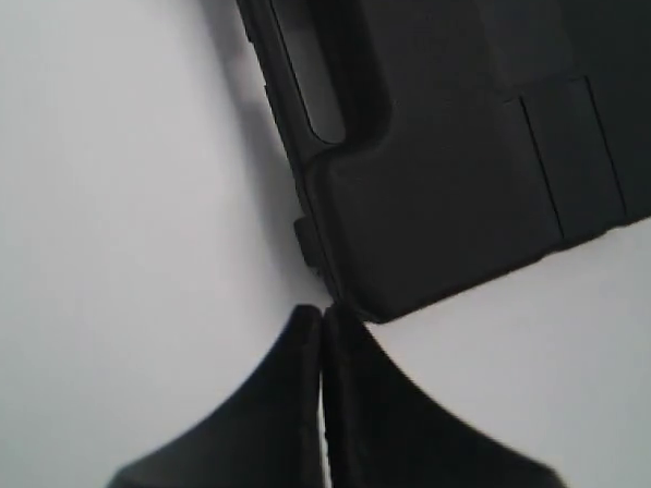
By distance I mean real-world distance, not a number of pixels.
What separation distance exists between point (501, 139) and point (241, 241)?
140 millimetres

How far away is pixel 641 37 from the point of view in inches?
10.78

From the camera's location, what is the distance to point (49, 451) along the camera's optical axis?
0.270 metres

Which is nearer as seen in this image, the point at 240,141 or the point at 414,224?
the point at 414,224

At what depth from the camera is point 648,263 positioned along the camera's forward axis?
0.340 meters

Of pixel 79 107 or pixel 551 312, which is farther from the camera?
pixel 551 312

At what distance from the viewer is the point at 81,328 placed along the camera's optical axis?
270 mm

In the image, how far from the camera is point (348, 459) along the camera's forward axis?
0.065m

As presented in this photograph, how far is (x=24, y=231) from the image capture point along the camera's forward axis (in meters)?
0.262

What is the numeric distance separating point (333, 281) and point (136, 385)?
115 mm

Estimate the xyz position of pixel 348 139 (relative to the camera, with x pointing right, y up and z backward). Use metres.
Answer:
(0.011, 0.050, -0.256)

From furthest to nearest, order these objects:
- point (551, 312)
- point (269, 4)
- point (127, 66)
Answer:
point (551, 312)
point (127, 66)
point (269, 4)

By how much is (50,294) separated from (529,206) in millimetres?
237

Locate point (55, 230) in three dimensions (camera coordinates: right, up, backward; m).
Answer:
(-0.133, 0.007, -0.265)

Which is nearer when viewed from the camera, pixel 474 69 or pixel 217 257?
pixel 474 69

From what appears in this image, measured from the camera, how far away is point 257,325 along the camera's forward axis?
0.288 m

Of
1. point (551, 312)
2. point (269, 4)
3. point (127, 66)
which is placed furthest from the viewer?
point (551, 312)

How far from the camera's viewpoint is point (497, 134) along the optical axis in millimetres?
255

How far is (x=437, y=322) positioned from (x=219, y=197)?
0.142m

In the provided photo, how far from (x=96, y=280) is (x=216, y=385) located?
0.081m

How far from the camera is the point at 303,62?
0.289 m

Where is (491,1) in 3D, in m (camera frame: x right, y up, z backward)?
(0.079, 0.116, -0.254)

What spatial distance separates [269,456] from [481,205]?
0.214 meters
